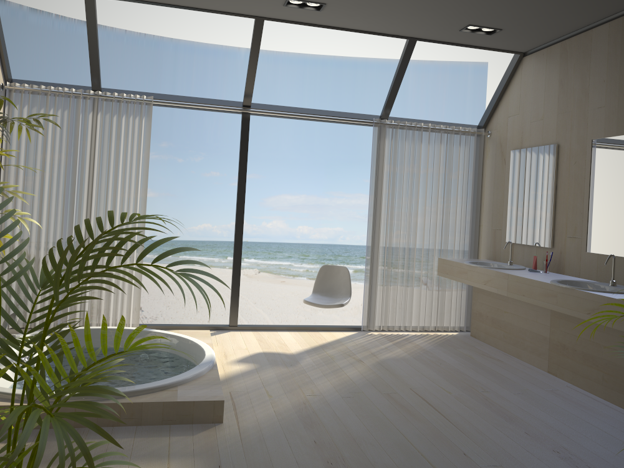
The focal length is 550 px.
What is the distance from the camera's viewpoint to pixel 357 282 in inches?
621

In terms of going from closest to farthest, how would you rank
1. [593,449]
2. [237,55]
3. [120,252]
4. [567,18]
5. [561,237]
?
1. [593,449]
2. [567,18]
3. [561,237]
4. [120,252]
5. [237,55]

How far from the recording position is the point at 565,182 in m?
4.48

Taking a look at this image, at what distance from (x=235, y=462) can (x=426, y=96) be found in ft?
46.5

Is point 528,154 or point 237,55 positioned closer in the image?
point 528,154

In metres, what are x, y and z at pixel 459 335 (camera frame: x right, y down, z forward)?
(1.48, 1.02, 5.61)

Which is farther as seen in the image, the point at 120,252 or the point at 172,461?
the point at 120,252

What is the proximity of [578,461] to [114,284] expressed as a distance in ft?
8.44

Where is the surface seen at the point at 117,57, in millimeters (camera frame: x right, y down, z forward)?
(-5056, -4581, 14082)

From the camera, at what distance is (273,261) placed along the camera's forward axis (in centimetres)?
1565

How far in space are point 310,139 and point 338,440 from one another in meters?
13.2

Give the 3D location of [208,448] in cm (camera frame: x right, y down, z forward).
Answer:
(-50, 104, 276)

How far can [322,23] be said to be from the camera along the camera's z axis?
15.0 feet

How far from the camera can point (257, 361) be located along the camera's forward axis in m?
4.30

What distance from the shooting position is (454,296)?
565 centimetres

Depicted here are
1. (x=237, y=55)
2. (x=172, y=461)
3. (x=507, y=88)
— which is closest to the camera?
(x=172, y=461)

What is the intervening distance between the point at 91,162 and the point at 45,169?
14.8 inches

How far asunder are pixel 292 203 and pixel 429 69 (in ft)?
17.8

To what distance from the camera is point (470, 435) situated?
122 inches

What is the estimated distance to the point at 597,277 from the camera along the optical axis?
13.5 ft

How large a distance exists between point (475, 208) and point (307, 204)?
1017cm

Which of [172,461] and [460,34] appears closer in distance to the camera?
[172,461]

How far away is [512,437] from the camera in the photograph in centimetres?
312
